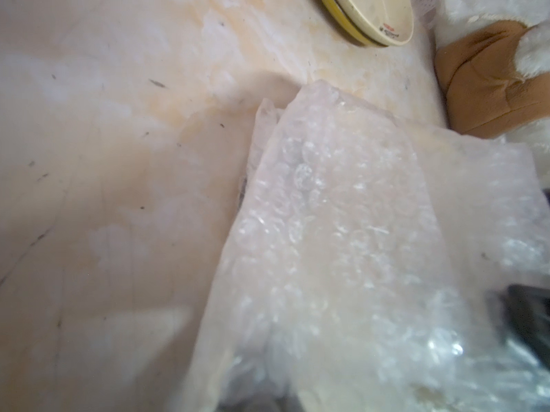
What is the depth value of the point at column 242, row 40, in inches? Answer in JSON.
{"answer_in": 5.4}
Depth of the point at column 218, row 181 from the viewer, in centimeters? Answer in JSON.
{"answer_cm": 11.4}
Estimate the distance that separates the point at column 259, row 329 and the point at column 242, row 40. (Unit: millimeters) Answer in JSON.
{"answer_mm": 146}
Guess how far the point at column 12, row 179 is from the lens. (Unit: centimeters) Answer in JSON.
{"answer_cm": 6.8}
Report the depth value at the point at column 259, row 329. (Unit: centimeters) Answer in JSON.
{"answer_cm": 8.1}
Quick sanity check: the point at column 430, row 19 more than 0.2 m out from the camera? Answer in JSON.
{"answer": true}
